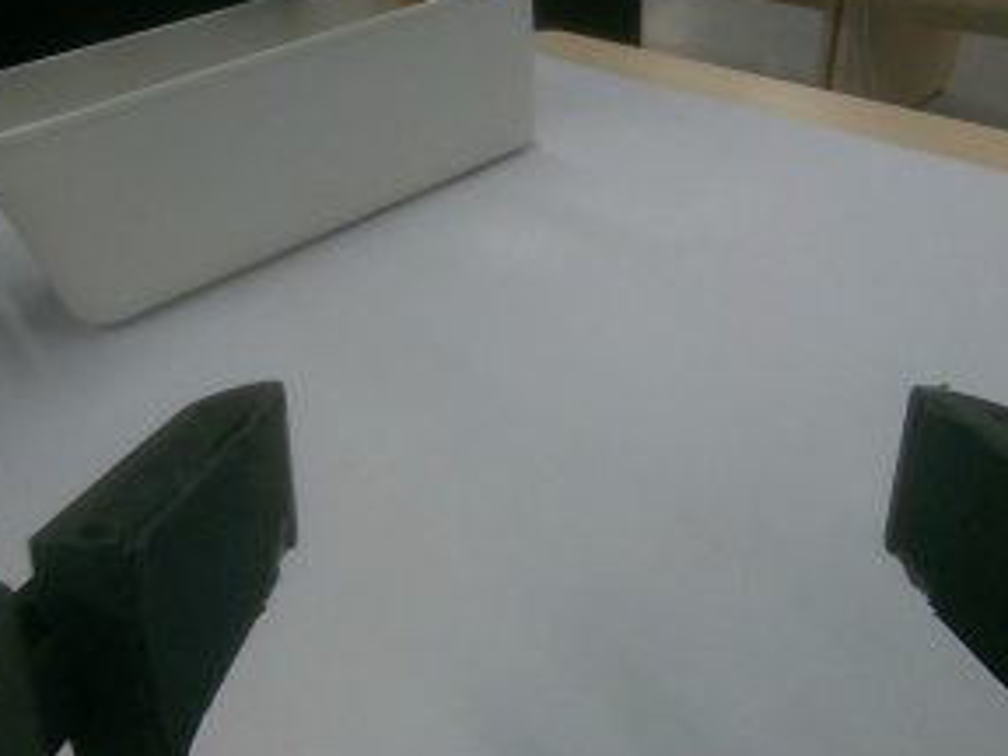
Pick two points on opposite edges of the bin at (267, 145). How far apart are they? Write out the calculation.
Real size ≈ 25.9 cm
Edges: (4, 211), (532, 58)
Apparent size = √((532 - 4)² + (211 - 58)²) = 550 px
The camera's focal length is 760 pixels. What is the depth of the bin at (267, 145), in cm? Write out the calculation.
Depth = focal length × real size / apparent size = 760 × 25.9 / 550 = 35.8 cm
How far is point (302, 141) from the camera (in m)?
0.351
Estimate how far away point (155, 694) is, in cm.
6.5
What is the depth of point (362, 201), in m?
0.386
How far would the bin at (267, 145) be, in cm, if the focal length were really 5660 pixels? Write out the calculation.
Depth = focal length × real size / apparent size = 5660 × 25.9 / 550 = 266.5 cm
